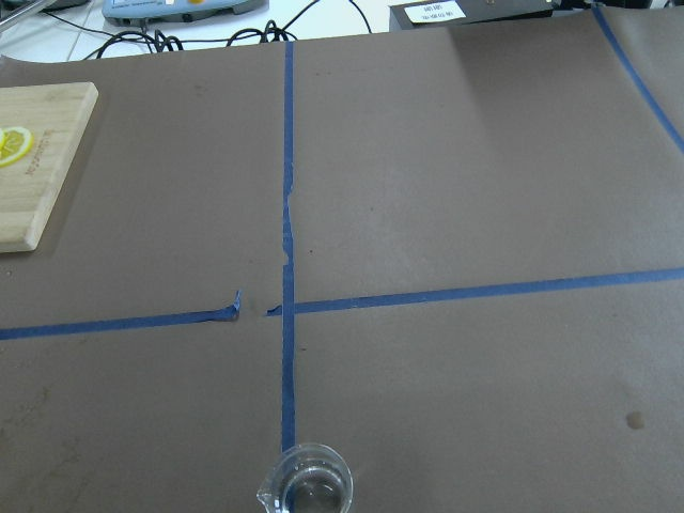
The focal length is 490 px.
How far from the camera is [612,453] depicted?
335 millimetres

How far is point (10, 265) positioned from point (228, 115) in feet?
0.876

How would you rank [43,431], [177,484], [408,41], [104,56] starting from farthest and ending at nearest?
[104,56]
[408,41]
[43,431]
[177,484]

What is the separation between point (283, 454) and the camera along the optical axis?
338 mm

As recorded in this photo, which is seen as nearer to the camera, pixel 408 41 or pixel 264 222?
pixel 264 222

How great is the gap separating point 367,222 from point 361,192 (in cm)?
3.8

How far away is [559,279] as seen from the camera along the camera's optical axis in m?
0.416

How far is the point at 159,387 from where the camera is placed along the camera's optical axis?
0.378 m

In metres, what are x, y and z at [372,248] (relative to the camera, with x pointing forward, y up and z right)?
(0.445, 0.006, 0.026)

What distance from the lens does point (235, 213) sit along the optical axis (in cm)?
47.7

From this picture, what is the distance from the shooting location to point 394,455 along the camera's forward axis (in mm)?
341

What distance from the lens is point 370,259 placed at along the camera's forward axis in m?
0.438

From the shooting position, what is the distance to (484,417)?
353 mm

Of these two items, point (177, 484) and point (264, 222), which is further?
point (264, 222)

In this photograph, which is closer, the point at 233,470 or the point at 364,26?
the point at 233,470

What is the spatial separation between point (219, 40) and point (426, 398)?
0.716m

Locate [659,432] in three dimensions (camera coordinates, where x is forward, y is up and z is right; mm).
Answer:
(341, -123, 220)

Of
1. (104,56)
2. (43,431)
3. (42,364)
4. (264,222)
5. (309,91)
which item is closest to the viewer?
(43,431)

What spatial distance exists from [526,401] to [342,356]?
0.455 ft

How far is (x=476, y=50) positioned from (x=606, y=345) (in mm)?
401

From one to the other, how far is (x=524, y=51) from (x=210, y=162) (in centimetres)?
40.3

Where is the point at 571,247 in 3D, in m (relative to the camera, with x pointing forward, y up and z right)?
(0.435, 0.007, 0.201)

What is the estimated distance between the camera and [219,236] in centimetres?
46.1
